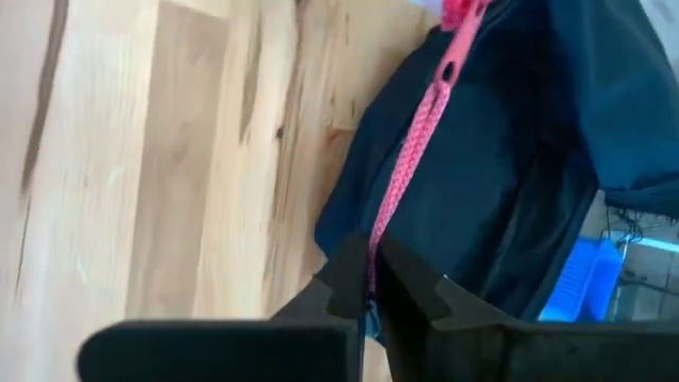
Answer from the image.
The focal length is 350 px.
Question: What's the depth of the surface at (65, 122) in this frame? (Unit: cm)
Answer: Estimated at 20 cm.

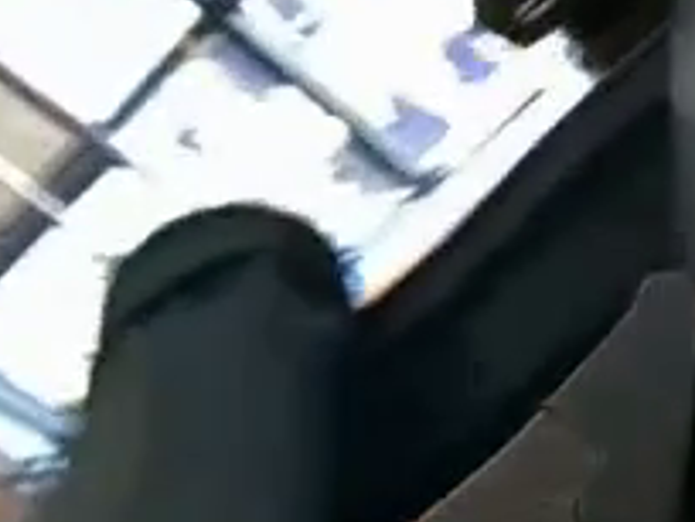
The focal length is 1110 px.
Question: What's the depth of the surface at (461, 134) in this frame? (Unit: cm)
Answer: Estimated at 315 cm.

